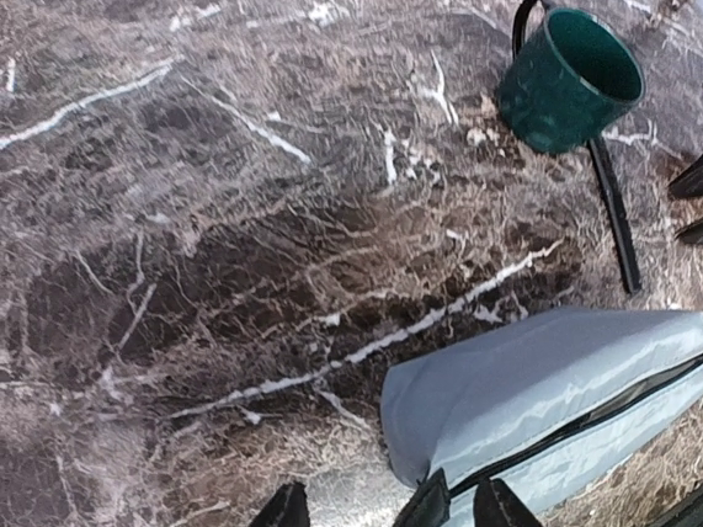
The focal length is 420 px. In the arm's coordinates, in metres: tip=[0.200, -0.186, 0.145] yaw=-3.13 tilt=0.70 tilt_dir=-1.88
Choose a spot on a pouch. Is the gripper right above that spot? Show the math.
Pouch: at (537, 404)
Spot straight below the gripper: (328, 432)
Error right in the image ≈ 0.069 m
Error up in the image ≈ 0.018 m
Image right, in the arm's axes = (cos(yaw), sin(yaw)) = (cos(-3.13), sin(-3.13)) = (-1.000, -0.012)
Image up, in the arm's axes = (-sin(yaw), cos(yaw)) = (0.012, -1.000)
Move = error right × image right + error up × image up = 0.069 × (-1.000, -0.012) + 0.018 × (0.012, -1.000) = (-0.069, -0.019) m
Target = tip + move = (0.200, -0.186) + (-0.069, -0.019) = (0.131, -0.205) m
Distance to move = √((-0.069)² + (-0.019)²) = 0.072 m
Lined up (within 0.02 m)? 0.072 ≥ 0.02, so no
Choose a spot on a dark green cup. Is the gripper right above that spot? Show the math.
Dark green cup: at (573, 79)
Spot straight below the gripper: (328, 432)
Error right in the image ≈ 0.134 m
Error up in the image ≈ 0.200 m
Image right, in the arm's axes = (cos(yaw), sin(yaw)) = (cos(-3.13), sin(-3.13)) = (-1.000, -0.012)
Image up, in the arm's axes = (-sin(yaw), cos(yaw)) = (0.012, -1.000)
Move = error right × image right + error up × image up = 0.134 × (-1.000, -0.012) + 0.200 × (0.012, -1.000) = (-0.132, -0.202) m
Target = tip + move = (0.200, -0.186) + (-0.132, -0.202) = (0.068, -0.388) m
Distance to move = √((-0.132)² + (-0.202)²) = 0.241 m
Lined up (within 0.02 m)? 0.241 ≥ 0.02, so no
